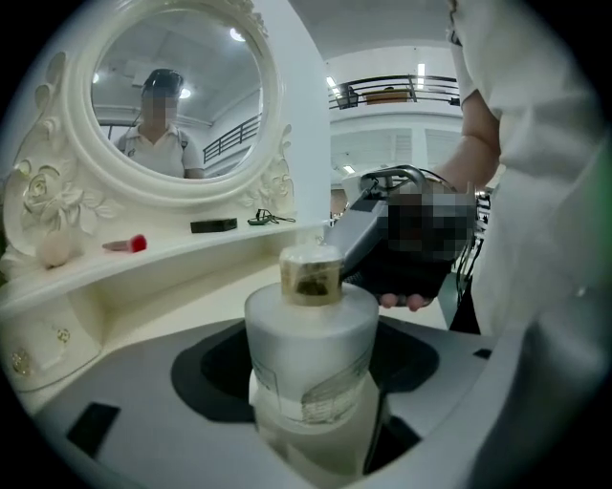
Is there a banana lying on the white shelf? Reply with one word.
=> No
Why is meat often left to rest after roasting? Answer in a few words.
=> So it keeps its juices
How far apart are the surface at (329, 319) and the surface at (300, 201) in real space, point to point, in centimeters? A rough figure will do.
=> 53 centimeters or so.
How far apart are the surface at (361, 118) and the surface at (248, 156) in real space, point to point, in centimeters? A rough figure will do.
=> My estimate is 312 centimeters.
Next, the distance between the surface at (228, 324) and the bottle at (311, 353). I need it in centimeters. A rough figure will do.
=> My estimate is 6 centimeters.
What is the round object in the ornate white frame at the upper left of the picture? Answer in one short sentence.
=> It is a mirror.
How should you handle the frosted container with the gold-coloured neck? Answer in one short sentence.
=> Grip its body gently but firmly and keep it upright so it doesn't slip or break.
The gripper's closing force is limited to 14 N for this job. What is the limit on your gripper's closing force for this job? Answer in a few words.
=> 14 N
